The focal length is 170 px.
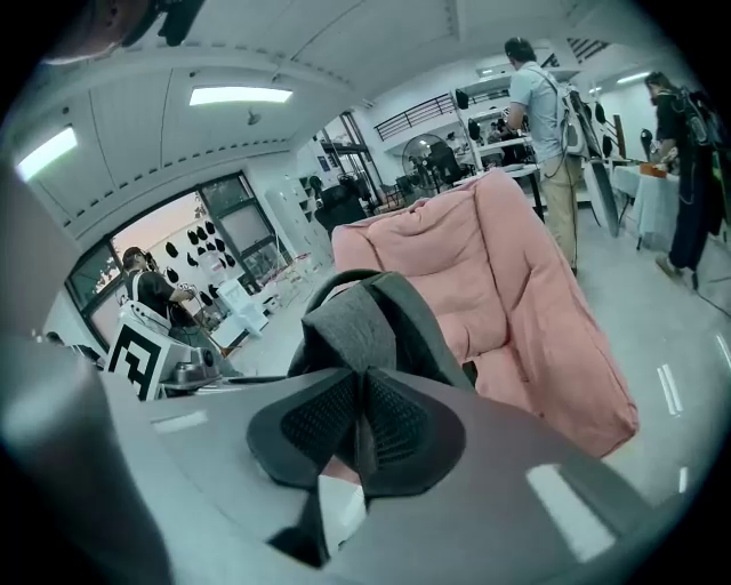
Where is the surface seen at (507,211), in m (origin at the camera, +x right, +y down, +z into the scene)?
(0.398, -0.197, 0.365)

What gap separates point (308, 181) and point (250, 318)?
109.31 inches

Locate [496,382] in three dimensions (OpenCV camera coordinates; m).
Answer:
(0.357, 0.261, 0.351)

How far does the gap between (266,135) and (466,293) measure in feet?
13.280

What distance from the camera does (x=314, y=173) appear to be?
3266 mm

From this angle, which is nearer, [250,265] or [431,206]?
[431,206]

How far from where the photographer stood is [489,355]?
410 mm

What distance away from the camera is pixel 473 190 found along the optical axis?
0.443m

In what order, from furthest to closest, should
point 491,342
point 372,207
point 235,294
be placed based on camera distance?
point 372,207 > point 235,294 > point 491,342

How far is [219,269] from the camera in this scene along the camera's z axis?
6.562 feet

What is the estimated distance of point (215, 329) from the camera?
211.5cm

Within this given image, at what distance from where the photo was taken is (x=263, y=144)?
2585 millimetres

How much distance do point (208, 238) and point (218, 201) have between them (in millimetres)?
714

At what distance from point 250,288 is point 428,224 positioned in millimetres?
3145

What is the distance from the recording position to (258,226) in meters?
2.956

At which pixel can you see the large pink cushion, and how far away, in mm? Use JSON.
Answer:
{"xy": [515, 264], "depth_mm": 361}

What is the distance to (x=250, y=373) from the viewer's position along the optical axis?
168.0cm

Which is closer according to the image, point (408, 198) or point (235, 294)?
point (235, 294)

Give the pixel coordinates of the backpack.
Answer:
[359, 320]
